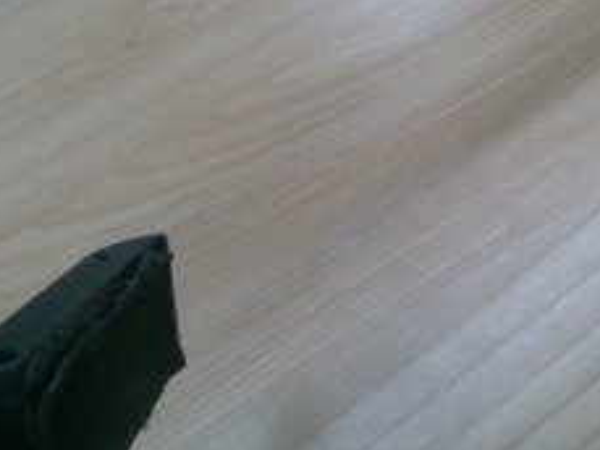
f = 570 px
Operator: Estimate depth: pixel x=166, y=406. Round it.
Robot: 15 cm
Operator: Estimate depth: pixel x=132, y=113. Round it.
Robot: 20 cm
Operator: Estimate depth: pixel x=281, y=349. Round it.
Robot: 15 cm
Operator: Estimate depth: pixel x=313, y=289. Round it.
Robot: 16 cm
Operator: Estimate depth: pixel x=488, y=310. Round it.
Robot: 14 cm
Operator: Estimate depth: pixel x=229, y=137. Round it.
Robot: 19 cm
